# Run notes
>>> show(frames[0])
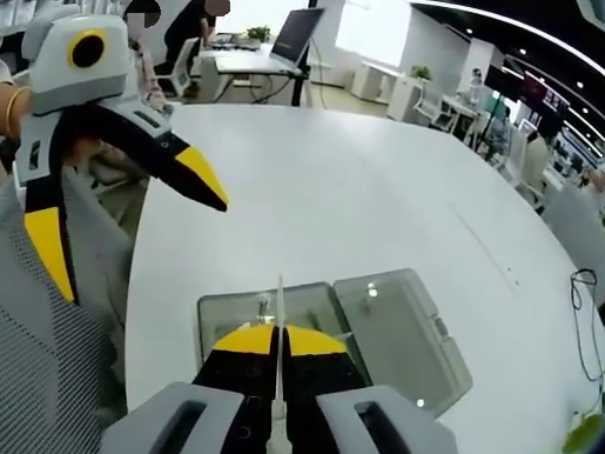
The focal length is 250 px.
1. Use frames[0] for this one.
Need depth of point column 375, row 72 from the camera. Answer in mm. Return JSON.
{"estimate_mm": 3729}
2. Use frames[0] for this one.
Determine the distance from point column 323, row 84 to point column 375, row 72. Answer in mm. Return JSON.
{"estimate_mm": 1071}
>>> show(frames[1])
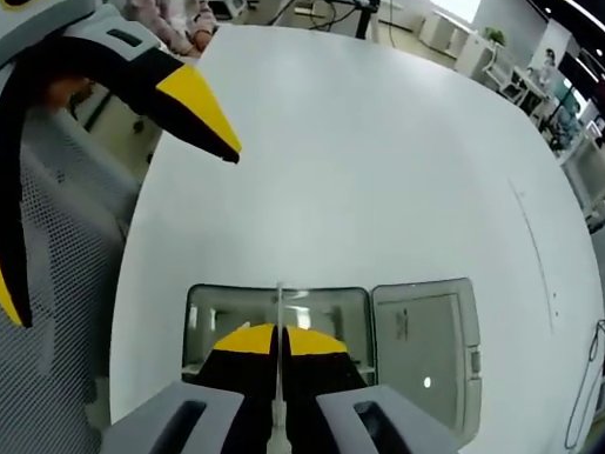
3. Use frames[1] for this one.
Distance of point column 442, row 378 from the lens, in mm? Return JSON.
{"estimate_mm": 152}
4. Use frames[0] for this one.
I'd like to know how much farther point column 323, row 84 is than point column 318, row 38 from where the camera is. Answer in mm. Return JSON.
{"estimate_mm": 590}
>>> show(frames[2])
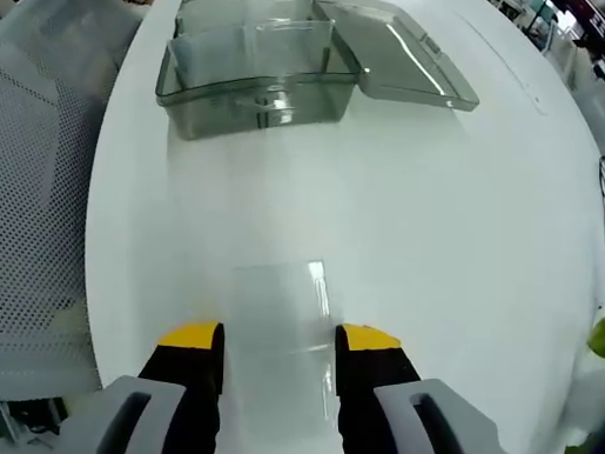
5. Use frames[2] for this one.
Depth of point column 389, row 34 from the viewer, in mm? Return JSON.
{"estimate_mm": 167}
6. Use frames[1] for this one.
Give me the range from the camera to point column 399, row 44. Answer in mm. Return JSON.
{"estimate_mm": 2681}
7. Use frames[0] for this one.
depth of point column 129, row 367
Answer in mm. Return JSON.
{"estimate_mm": 156}
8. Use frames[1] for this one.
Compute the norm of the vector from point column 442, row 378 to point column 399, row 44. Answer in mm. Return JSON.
{"estimate_mm": 3965}
